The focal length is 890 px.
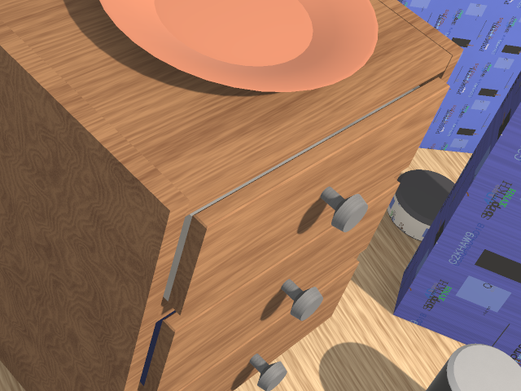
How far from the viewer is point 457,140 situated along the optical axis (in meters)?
1.078

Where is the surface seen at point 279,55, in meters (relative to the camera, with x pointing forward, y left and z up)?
(0.587, -0.013, 0.092)

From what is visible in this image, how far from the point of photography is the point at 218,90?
1.820ft

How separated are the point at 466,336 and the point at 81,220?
472 mm

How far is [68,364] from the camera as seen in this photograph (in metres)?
0.657

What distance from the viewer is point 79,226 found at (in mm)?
557

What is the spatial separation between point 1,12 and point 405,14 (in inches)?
11.48

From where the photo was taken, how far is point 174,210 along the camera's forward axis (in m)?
0.481

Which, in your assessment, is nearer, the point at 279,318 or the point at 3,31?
the point at 3,31

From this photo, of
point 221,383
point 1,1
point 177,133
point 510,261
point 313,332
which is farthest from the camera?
point 313,332

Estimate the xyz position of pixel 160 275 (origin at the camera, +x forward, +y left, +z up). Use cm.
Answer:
(52.5, 5.9, -4.7)

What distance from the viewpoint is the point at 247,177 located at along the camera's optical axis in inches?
20.63

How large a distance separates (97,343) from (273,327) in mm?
173

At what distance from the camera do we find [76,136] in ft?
1.685

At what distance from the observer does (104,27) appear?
22.41 inches

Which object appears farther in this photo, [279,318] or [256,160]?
[279,318]

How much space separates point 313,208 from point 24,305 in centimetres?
23.3
